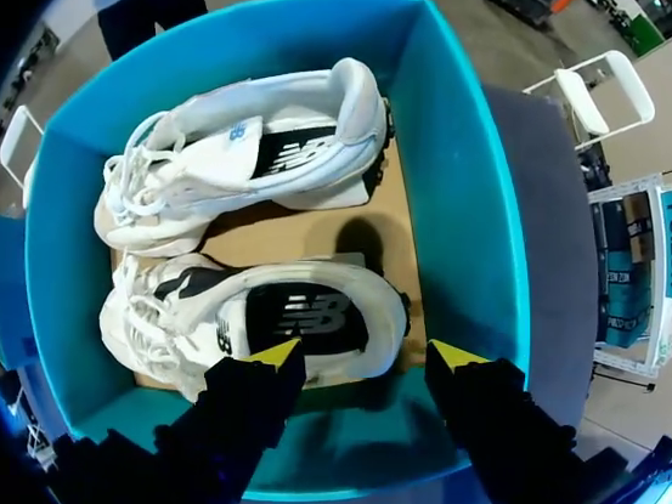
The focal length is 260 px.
farther of the point at <334, 354> and the teal shoebox seen at <462, 205>: The point at <334, 354>
camera-to-point at <459, 129> distance: 0.120 meters
depth excess of the point at <576, 324> over the point at <184, 152>: 0.064 meters
